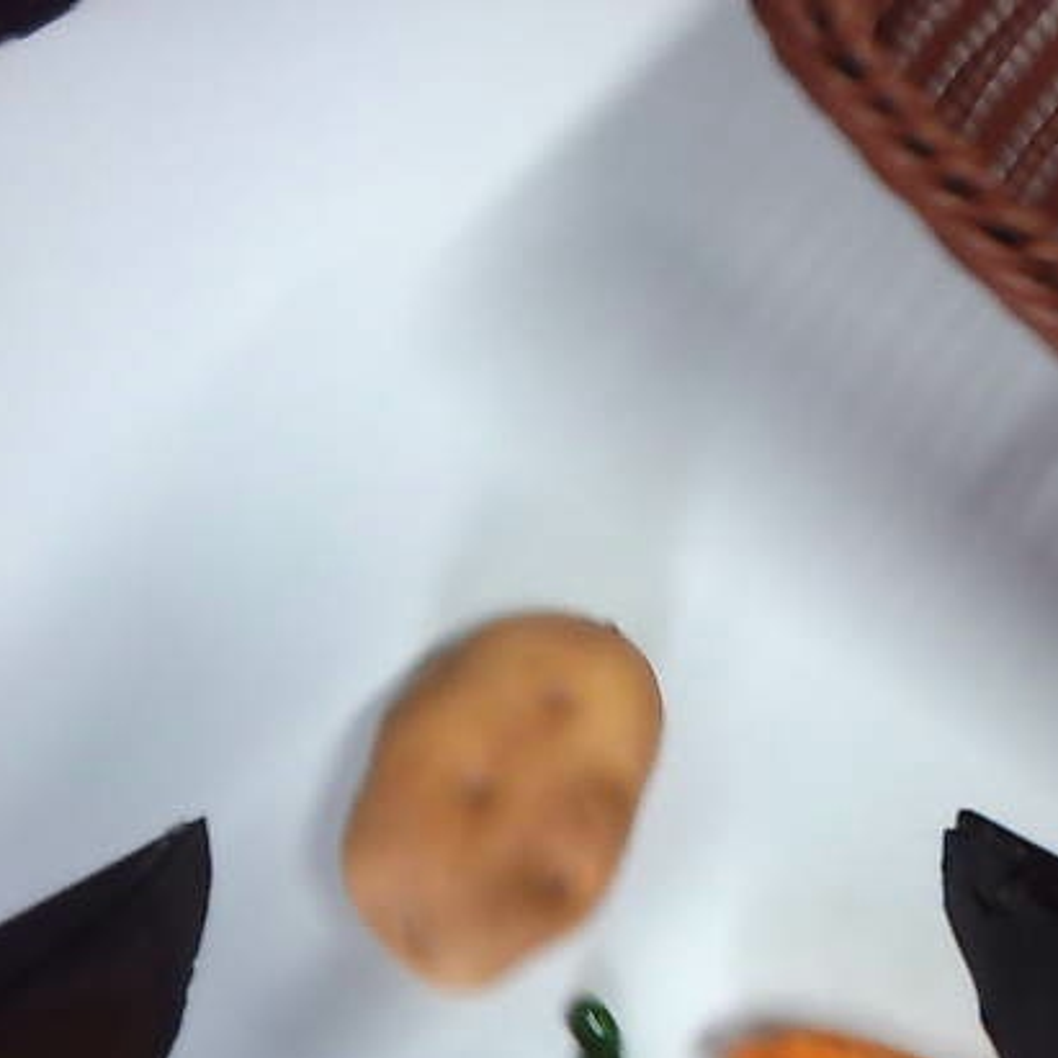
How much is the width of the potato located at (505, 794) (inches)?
about 2.5 in
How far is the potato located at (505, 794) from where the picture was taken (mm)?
about 259 mm
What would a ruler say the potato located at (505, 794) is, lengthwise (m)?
about 0.090 m
